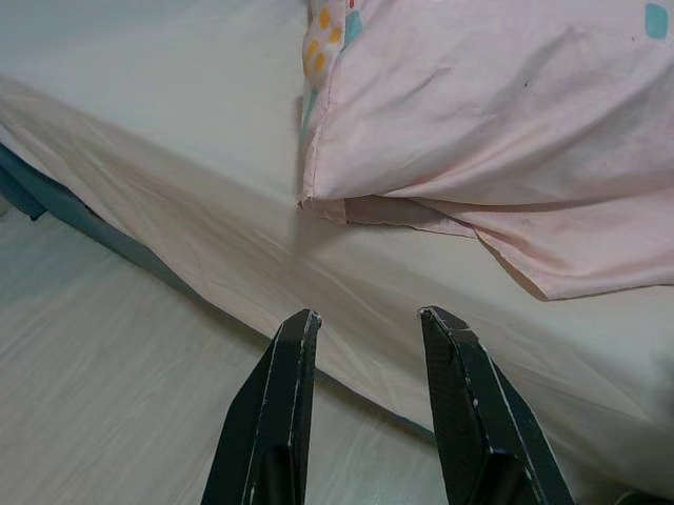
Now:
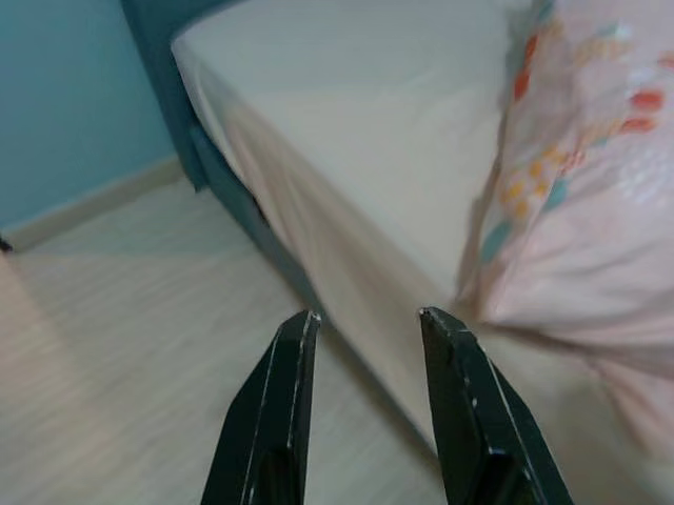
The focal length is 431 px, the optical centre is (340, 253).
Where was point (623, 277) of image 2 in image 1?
[447, 92]
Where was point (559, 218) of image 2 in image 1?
[358, 51]
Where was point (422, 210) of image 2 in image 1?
[240, 126]
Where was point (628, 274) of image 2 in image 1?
[450, 86]
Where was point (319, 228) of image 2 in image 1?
[141, 193]
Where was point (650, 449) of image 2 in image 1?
[544, 288]
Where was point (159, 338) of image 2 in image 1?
[32, 397]
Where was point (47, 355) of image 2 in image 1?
out of view
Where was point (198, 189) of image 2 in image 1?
[36, 218]
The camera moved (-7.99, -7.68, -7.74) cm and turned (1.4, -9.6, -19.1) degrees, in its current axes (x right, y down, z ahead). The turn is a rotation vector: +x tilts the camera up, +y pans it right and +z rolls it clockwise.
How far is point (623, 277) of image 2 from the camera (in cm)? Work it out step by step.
Same point in image 1: (447, 92)
Lens distortion: small
Without the rotation = (447, 92) rotated by (-1.4, 9.6, 19.1) degrees = (575, 152)
Disparity in y = 152 - 277 = -125 px
Pixels from centre = 152 - 253 = -101 px
Depth = (focal length × move down - pixels from centre × move ahead) / disparity = (431 × (-7.68) - (-101) × (-7.74)) / (-125) = (-3310.08 - 781.74) / (-125) = -4091.82 / (-125) = 32.7 cm
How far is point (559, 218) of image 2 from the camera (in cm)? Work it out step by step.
Same point in image 1: (358, 51)
Lens distortion: small
Without the rotation = (358, 51) rotated by (-1.4, 9.6, 19.1) degrees = (495, 86)
Disparity in y = 86 - 218 = -132 px
Pixels from centre = 86 - 253 = -167 px
Depth = (focal length × move down - pixels from centre × move ahead) / disparity = (431 × (-7.68) - (-167) × (-7.74)) / (-132) = (-3310.08 - 1292.58) / (-132) = -4602.66 / (-132) = 34.9 cm
